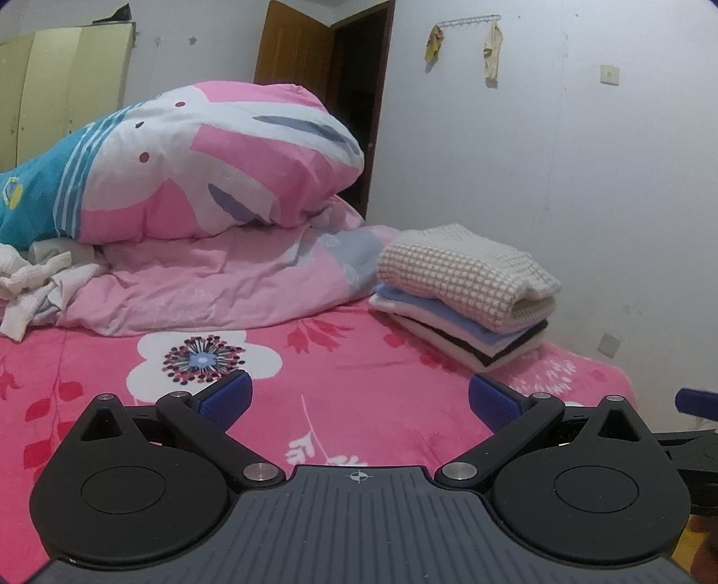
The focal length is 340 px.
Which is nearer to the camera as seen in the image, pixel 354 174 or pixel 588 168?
pixel 354 174

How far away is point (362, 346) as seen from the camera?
0.585 metres

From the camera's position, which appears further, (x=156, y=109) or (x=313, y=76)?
(x=313, y=76)

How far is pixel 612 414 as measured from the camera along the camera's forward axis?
0.075 m

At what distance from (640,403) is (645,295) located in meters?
0.455

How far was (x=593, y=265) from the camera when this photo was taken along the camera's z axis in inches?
44.42

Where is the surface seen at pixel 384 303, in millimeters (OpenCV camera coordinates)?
(48, 11, 653)

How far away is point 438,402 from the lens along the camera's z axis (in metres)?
0.456

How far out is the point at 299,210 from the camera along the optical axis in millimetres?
730

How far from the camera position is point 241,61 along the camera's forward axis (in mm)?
1976

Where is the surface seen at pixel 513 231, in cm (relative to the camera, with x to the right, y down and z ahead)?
(69.6, -30.2, 140.5)

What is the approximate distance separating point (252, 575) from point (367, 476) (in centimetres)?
3.2

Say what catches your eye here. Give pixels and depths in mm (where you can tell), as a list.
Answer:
- pink floral bed [340,377]: 491 mm
- white wall [584,179]: 1085 mm
- brown door [309,59]: 2118 mm
- crumpled white garment [32,282]

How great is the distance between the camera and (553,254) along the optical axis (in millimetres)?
1265

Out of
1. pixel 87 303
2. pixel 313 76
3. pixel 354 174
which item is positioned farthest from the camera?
pixel 313 76

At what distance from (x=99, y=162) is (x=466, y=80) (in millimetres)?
1647

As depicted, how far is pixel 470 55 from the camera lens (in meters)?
1.338

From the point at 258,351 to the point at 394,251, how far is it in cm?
29.7
